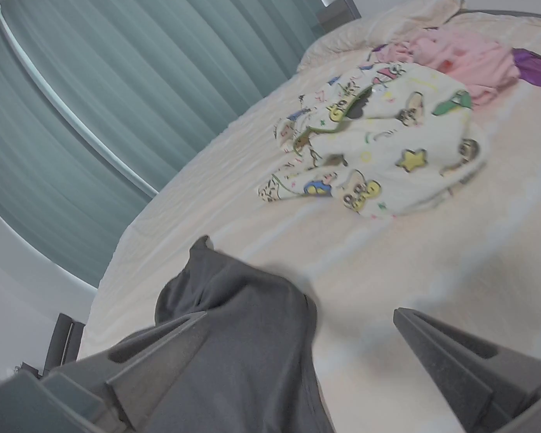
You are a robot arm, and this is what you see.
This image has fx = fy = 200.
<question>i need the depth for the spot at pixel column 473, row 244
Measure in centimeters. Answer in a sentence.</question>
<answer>The spot at pixel column 473, row 244 is at a depth of 9.8 cm.</answer>
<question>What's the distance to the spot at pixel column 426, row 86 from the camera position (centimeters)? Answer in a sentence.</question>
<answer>From where the picture was taken, the spot at pixel column 426, row 86 is about 14.5 cm away.</answer>
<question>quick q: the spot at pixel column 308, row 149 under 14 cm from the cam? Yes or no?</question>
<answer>No.</answer>
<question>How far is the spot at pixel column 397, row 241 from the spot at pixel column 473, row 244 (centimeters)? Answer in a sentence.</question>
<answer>In the real scene, the spot at pixel column 397, row 241 and the spot at pixel column 473, row 244 are separated by 5.9 cm, point to point.</answer>
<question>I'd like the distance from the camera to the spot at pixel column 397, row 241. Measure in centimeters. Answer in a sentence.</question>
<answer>The distance from the camera to the spot at pixel column 397, row 241 is 14.1 cm.</answer>
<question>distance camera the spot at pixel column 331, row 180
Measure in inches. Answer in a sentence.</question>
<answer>The camera sees the spot at pixel column 331, row 180 at a depth of 7.9 in.</answer>
